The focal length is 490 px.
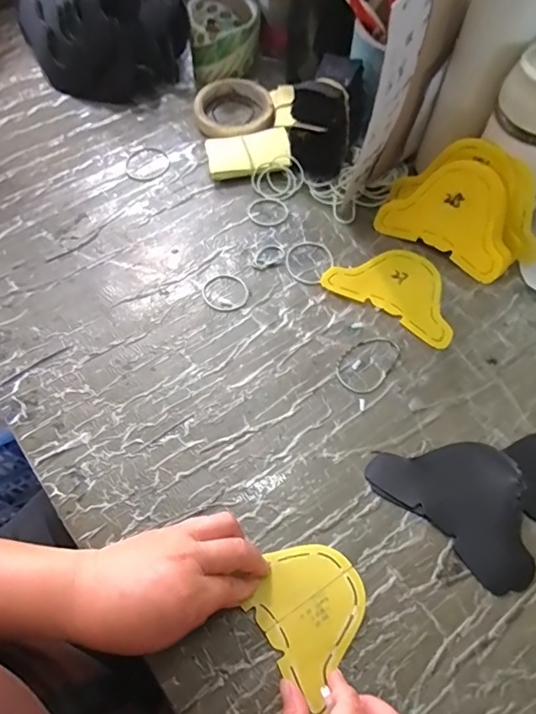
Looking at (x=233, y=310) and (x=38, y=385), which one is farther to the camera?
(x=233, y=310)

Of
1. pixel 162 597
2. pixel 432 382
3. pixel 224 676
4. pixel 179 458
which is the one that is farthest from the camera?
pixel 432 382

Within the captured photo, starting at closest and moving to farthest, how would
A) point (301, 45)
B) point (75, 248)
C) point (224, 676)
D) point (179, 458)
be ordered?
1. point (224, 676)
2. point (179, 458)
3. point (75, 248)
4. point (301, 45)

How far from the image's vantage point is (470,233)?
0.501 m

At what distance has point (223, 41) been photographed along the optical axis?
0.613m

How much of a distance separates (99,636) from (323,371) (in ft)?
0.929

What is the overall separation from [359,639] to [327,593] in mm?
39

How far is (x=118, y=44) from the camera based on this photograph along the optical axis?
2.033ft

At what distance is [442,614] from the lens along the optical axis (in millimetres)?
349

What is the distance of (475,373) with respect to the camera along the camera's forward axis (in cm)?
45.6

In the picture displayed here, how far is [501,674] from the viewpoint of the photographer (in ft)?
1.078

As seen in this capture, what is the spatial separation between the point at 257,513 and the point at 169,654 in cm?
12.3

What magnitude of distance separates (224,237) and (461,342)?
26.5 centimetres

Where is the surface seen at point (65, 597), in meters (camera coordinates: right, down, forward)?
(-0.129, 0.154, 0.291)

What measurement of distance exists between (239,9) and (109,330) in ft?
1.457

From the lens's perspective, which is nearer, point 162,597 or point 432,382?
point 162,597

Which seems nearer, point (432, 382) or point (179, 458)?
point (179, 458)

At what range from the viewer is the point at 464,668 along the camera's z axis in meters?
0.331

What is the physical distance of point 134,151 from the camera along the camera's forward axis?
1.954ft

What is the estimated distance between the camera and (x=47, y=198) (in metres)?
0.557

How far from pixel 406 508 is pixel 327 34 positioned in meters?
0.533

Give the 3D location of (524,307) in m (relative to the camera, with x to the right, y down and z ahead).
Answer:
(0.252, -0.046, 0.494)

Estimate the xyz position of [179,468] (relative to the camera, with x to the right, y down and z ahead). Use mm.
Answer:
(-76, 96, 406)
